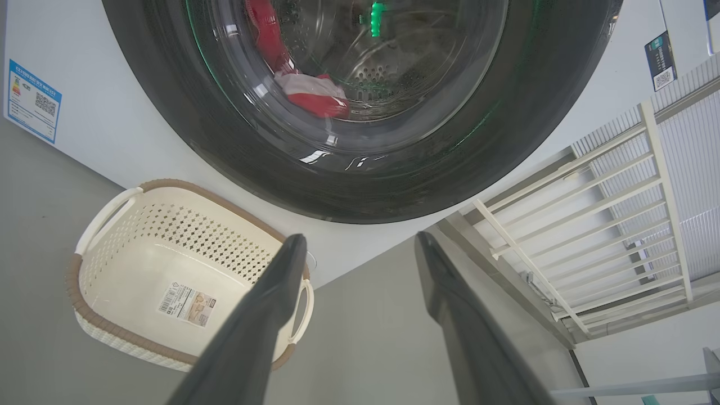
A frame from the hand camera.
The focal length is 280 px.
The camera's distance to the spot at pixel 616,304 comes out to 172.2 cm.
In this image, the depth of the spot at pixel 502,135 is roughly 32.7 cm.
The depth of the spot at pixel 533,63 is 27.6 cm.
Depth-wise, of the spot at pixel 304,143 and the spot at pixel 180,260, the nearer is the spot at pixel 304,143.
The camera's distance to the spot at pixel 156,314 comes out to 40.6 cm.
